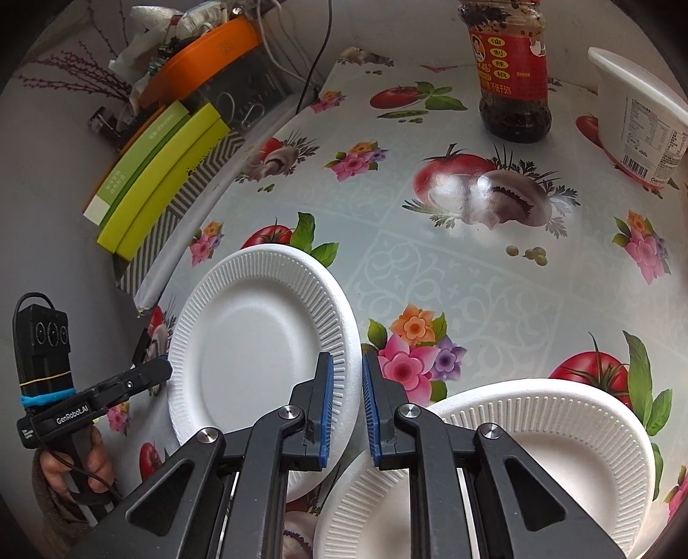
How far off is pixel (441, 414) from whoever took this picture? Answer: 10.0 cm
30 cm — is pixel (174, 348) closer than that to the camera? Answer yes or no. Answer: yes
Please give distance of pixel (287, 185) from pixel (400, 311). Answer: 17.6 cm
Can you measure pixel (174, 442) to pixel (174, 348)? Answer: 8.9 cm
Find the distance between pixel (393, 408) and the camera. Answer: 8.1 cm
If I'm looking through this camera, how far away is pixel (174, 442)? Answer: 17.2 cm
What's the depth to pixel (414, 109)? Answer: 22.6 cm
